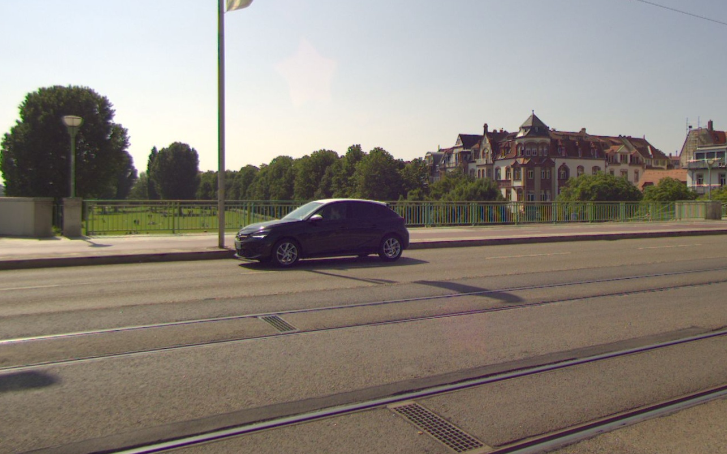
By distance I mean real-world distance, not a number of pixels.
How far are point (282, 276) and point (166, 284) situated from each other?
73.9 inches

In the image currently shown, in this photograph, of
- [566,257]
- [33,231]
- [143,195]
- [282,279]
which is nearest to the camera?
[282,279]

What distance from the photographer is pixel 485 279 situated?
8.54 metres

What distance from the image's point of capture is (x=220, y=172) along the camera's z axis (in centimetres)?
1457

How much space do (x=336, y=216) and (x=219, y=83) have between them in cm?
495

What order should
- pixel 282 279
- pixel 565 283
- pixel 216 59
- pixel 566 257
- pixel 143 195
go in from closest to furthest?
pixel 565 283 → pixel 282 279 → pixel 566 257 → pixel 216 59 → pixel 143 195

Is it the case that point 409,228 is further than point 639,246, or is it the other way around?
point 639,246

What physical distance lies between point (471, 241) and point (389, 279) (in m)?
8.85

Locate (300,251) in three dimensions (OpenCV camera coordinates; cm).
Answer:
(-134, 49, 1218)

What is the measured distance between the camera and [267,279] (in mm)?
9502

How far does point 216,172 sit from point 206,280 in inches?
220

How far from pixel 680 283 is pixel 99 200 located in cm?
1608

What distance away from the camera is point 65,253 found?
12692 mm

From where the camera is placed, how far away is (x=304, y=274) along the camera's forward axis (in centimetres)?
995

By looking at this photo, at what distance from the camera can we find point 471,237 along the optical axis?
692 inches

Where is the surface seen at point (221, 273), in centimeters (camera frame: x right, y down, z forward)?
(-252, 79, 1025)

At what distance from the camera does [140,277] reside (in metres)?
9.90

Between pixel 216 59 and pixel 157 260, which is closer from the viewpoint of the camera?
pixel 157 260

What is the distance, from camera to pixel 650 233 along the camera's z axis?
787 inches

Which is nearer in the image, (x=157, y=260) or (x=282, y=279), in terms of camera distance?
(x=282, y=279)

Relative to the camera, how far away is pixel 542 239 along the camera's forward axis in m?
17.9

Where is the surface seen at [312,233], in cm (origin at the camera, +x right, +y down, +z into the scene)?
(-111, 12, 1230)

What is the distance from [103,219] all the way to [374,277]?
11676mm
